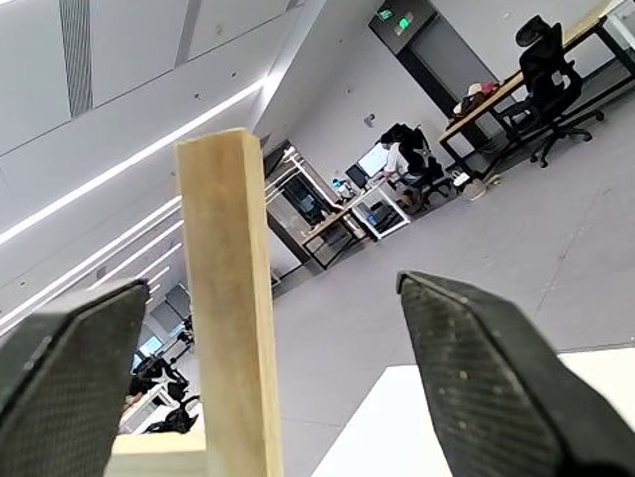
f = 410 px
From the lens, the spot at x=245, y=350 is about 0.113 m away.
Seen from the camera, the spot at x=411, y=316 lies at a depth of 0.099 m.
Between the spot at x=250, y=272 and the spot at x=77, y=473, the object deeper in the scene is the spot at x=250, y=272.
The distance from the camera to the spot at x=517, y=348 comes out to 0.066 m.
The direct distance between the spot at x=77, y=473 and the spot at x=250, y=272 works out to 0.059 m.
The spot at x=42, y=329 is at a depth of 0.066 m.
The actual distance between the spot at x=245, y=350 and the spot at x=42, y=329 is close to 0.056 m.
In this image, the depth of the spot at x=44, y=468 is roughly 0.059 m.
